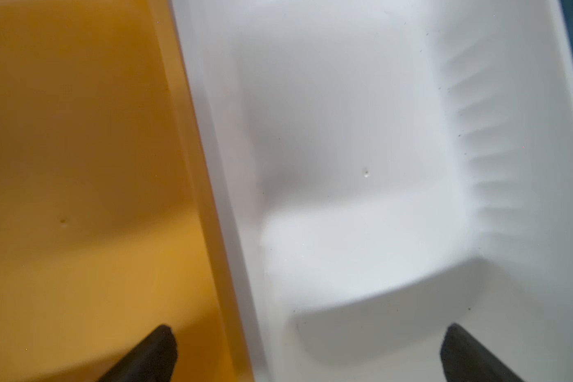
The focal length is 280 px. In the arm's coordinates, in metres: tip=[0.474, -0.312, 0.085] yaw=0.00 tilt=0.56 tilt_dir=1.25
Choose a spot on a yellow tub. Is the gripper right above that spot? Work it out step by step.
Yellow tub: pixel (69, 245)
Spot straight below the gripper: (282, 283)
Gap right in the picture ~ -0.108 m
Gap up in the picture ~ 0.024 m
Picture right, in the arm's axes = (cos(yaw), sin(yaw)) = (cos(0.00), sin(0.00)) = (1.000, 0.000)
Picture up, in the arm's axes = (-sin(yaw), cos(yaw)) = (0.000, 1.000)
Move = gap right * picture right + gap up * picture up = -0.108 * (1.000, 0.000) + 0.024 * (0.000, 1.000) = (-0.108, 0.024) m
Goal = tip + move = (0.474, -0.312) + (-0.108, 0.024) = (0.366, -0.288) m
Length of the move = sqrt((-0.108)**2 + 0.024**2) = 0.111 m
Lined up (within 0.02 m)? 0.111 >= 0.02, so no
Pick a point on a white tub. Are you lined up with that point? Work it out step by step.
White tub: pixel (380, 65)
Spot straight below the gripper: (282, 283)
Gap right in the picture ~ 0.061 m
Gap up in the picture ~ 0.123 m
Picture right, in the arm's axes = (cos(yaw), sin(yaw)) = (cos(0.00), sin(0.00)) = (1.000, 0.000)
Picture up, in the arm's axes = (-sin(yaw), cos(yaw)) = (0.000, 1.000)
Move = gap right * picture right + gap up * picture up = 0.061 * (1.000, 0.000) + 0.123 * (0.000, 1.000) = (0.061, 0.123) m
Goal = tip + move = (0.474, -0.312) + (0.061, 0.123) = (0.535, -0.189) m
Length of the move = sqrt(0.061**2 + 0.123**2) = 0.137 m
Lined up (within 0.02 m)? 0.137 >= 0.02, so no
